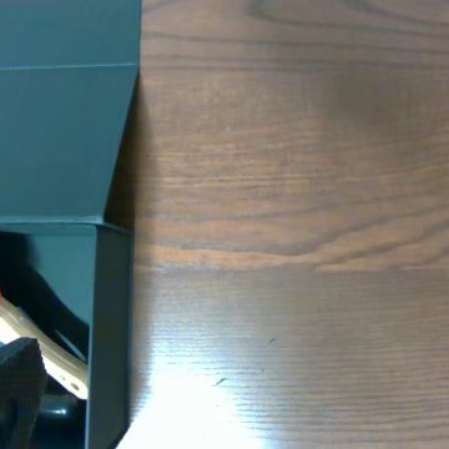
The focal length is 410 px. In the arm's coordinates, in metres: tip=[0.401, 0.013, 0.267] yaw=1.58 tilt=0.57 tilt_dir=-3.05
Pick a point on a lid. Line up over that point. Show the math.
Lid: pixel (4, 160)
Where the gripper would land: (249, 305)
Gap right in the image ≈ -0.211 m
Gap up in the image ≈ 0.125 m
Image right, in the arm's axes = (cos(yaw), sin(yaw)) = (cos(1.58), sin(1.58)) = (-0.009, 1.000)
Image up, in the arm's axes = (-sin(yaw), cos(yaw)) = (-1.000, -0.009)
Move = gap right × image right + gap up × image up = -0.211 × (-0.009, 1.000) + 0.125 × (-1.000, -0.009) = (-0.123, -0.212) m
Target = tip + move = (0.401, 0.013) + (-0.123, -0.212) = (0.278, -0.199) m
Length of the move = √((-0.123)² + (-0.212)²) = 0.245 m
Lined up to begin with (within 0.02 m)? 0.245 ≥ 0.02, so no
